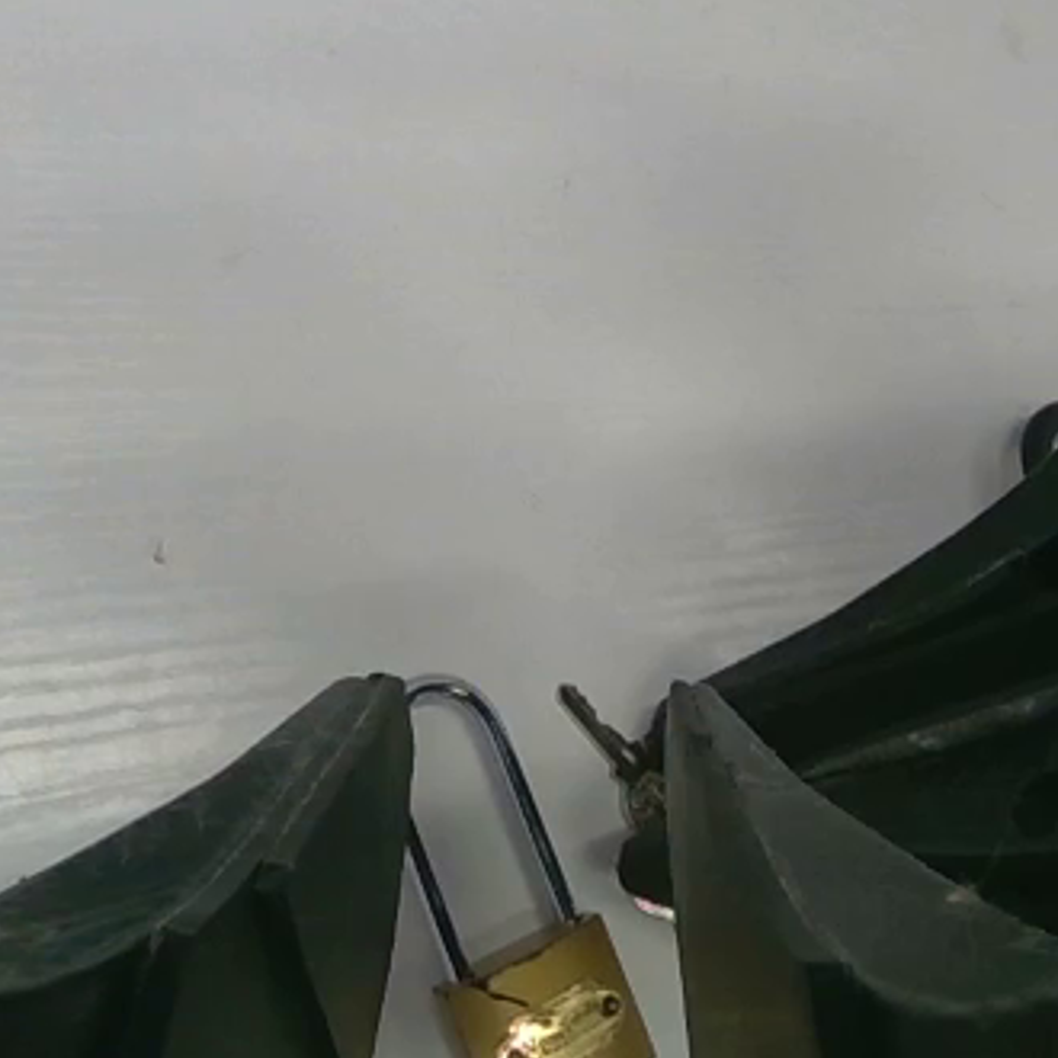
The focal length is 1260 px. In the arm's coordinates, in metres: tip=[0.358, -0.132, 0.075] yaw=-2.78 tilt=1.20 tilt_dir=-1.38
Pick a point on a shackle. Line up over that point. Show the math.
Shackle: at (440, 687)
Going straight down, the gripper lands at: (381, 760)
Offset right in the picture ≈ 0.009 m
Offset up in the picture ≈ 0.013 m
Picture right, in the arm's axes = (cos(yaw), sin(yaw)) = (cos(-2.78), sin(-2.78)) = (-0.935, -0.354)
Picture up, in the arm's axes = (-sin(yaw), cos(yaw)) = (0.354, -0.935)
Move = offset right × picture right + offset up × picture up = 0.009 × (-0.935, -0.354) + 0.013 × (0.354, -0.935) = (-0.004, -0.015) m
Target = tip + move = (0.358, -0.132) + (-0.004, -0.015) = (0.354, -0.147) m
Distance to move = √((-0.004)² + (-0.015)²) = 0.016 m
Lined up to begin with (within 0.02 m)? 0.016 < 0.02, so yes
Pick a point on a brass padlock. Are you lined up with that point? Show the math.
Brass padlock: at (546, 1017)
Going straight down, the gripper lands at: (381, 760)
Offset right in the picture ≈ 0.027 m
Offset up in the picture ≈ -0.040 m
Picture right, in the arm's axes = (cos(yaw), sin(yaw)) = (cos(-2.78), sin(-2.78)) = (-0.935, -0.354)
Picture up, in the arm's axes = (-sin(yaw), cos(yaw)) = (0.354, -0.935)
Move = offset right × picture right + offset up × picture up = 0.027 × (-0.935, -0.354) + (-0.040) × (0.354, -0.935) = (-0.039, 0.028) m
Target = tip + move = (0.358, -0.132) + (-0.039, 0.028) = (0.319, -0.104) m
Distance to move = √((-0.039)² + 0.028²) = 0.048 m
Lined up (within 0.02 m)? 0.048 ≥ 0.02, so no
